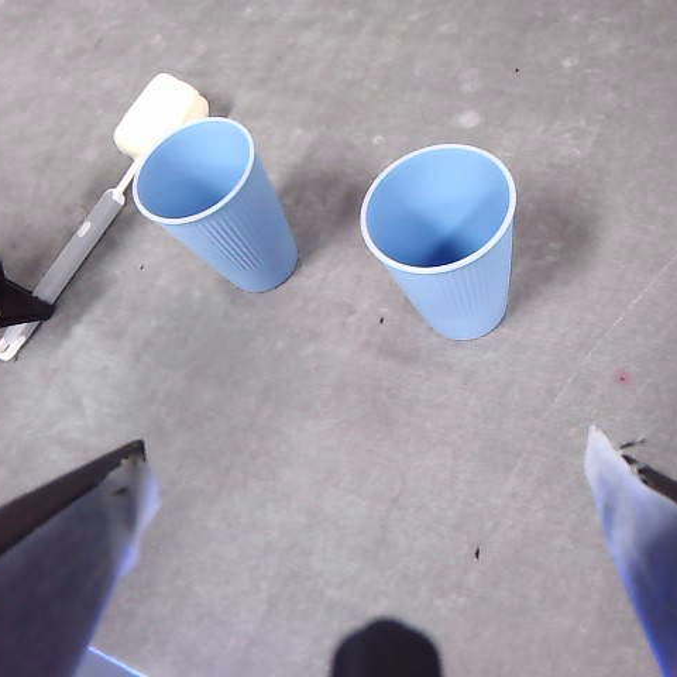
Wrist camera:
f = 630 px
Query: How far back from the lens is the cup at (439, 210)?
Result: About 38.9 cm
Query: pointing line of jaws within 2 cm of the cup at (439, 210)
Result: No
